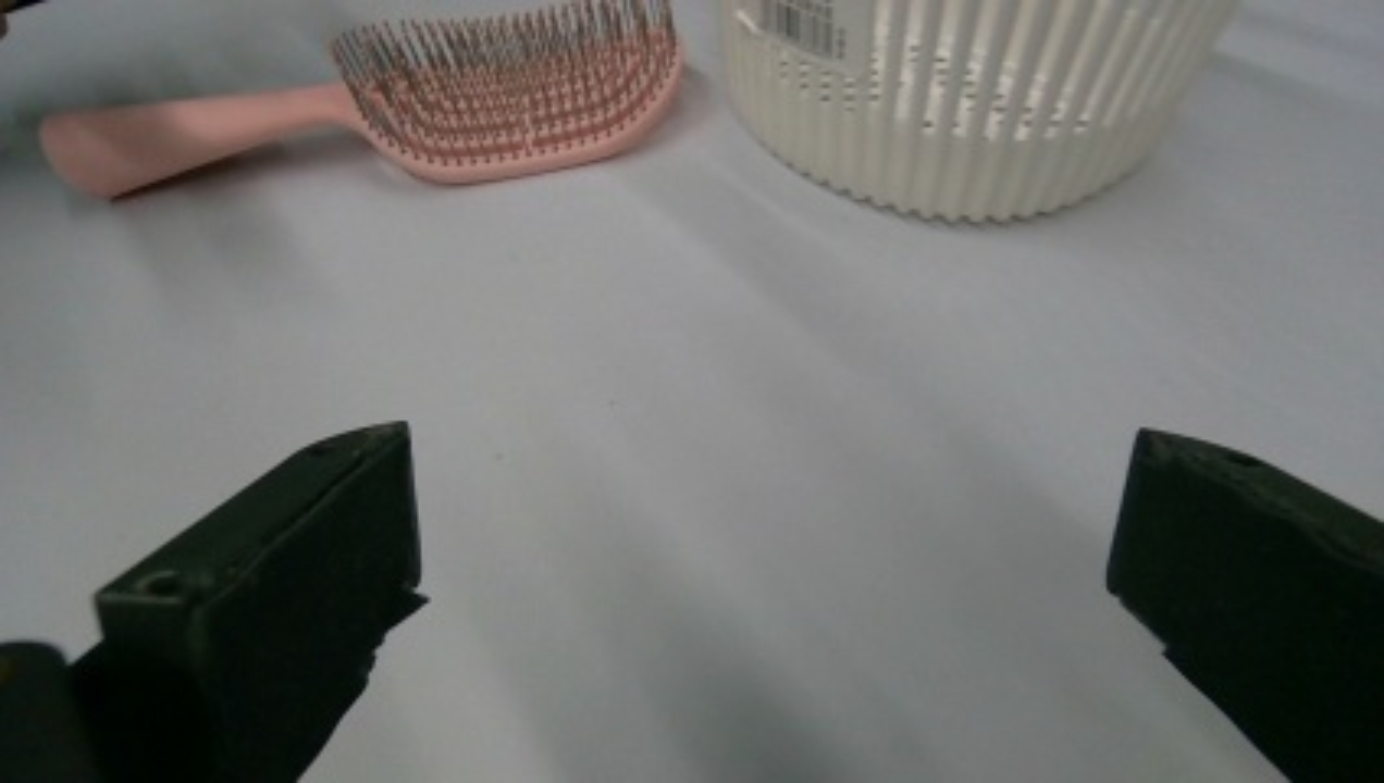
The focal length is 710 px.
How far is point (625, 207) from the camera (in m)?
0.236
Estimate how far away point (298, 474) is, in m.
0.072
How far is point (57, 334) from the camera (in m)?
0.228
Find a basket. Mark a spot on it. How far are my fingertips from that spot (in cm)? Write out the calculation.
Where the fingertips would meet: pixel (747, 432), depth ≈ 11.2 cm
Basket: pixel (977, 99), depth ≈ 17.8 cm
Forward = object depth - fingertip depth = 17.8 - 11.2 = 6.6 cm
Right of the fingertips ≈ 6.3 cm
Down from the fingertips ≈ -8.0 cm
Total distance = √(forward² + right² + down²) = √(6.6² + 6.3² + (-8.0)²) = 12.1 cm
